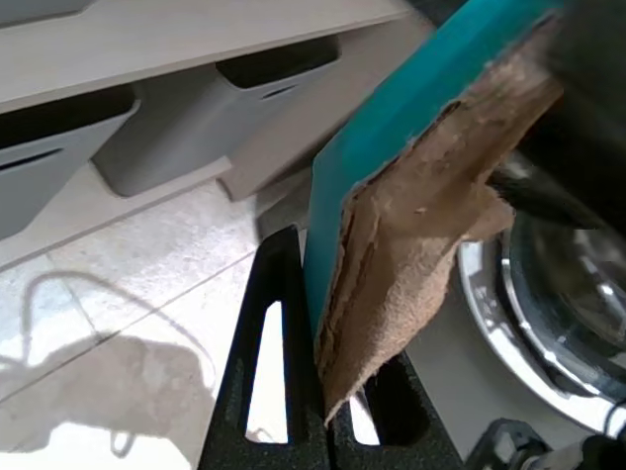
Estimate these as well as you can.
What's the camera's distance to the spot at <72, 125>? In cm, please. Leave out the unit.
59.5
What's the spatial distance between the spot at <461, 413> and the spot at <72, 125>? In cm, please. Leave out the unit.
73.0
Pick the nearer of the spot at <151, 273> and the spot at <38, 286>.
spot at <38, 286>
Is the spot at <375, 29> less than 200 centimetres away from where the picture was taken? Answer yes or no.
Yes.
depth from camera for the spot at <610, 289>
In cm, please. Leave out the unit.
81.7
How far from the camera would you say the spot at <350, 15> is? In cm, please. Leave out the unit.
79.7
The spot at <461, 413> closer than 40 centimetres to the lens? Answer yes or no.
No.
